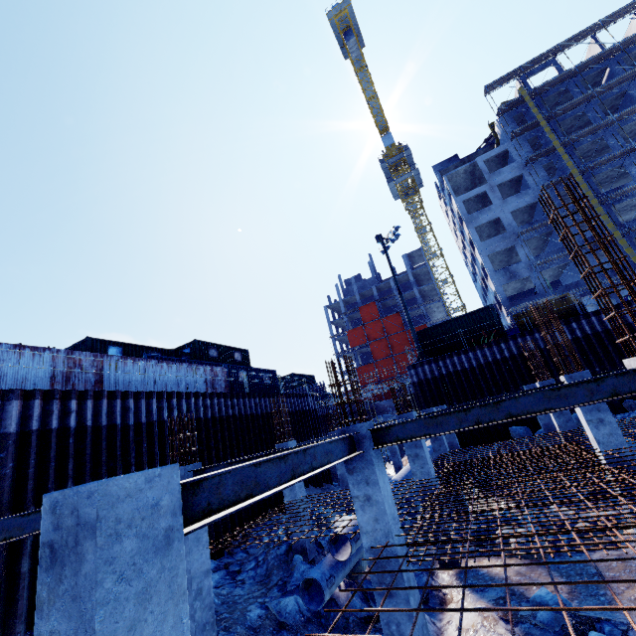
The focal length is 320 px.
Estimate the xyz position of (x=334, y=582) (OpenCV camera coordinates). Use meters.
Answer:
(0.41, 6.61, 7.93)

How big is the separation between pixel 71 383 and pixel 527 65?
5420 cm

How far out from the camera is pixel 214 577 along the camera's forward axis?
11.7m

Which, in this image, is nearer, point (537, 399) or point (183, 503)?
point (183, 503)

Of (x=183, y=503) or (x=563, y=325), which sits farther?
(x=563, y=325)

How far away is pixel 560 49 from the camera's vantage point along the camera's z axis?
36688 mm

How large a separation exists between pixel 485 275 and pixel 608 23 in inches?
1210

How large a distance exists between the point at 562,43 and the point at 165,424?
181 ft

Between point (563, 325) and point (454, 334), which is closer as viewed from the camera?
point (563, 325)

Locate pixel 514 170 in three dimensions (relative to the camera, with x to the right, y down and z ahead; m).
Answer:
(23.34, -17.55, 37.81)

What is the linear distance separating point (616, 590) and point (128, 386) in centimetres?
1755

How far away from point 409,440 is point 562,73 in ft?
164

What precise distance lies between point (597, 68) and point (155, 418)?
55.4 meters

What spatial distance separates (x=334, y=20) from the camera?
4288 centimetres

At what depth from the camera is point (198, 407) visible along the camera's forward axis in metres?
15.2

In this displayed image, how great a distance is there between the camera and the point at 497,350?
68.3ft

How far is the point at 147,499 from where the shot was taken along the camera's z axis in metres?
2.18

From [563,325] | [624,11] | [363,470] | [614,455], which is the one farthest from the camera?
[624,11]

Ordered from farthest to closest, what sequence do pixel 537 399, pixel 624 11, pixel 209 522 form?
pixel 624 11
pixel 537 399
pixel 209 522

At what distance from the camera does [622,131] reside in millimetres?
35250

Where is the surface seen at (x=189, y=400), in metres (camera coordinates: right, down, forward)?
(-6.01, 3.88, 14.85)

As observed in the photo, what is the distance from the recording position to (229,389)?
21.0m

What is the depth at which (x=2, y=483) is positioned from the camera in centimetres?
852
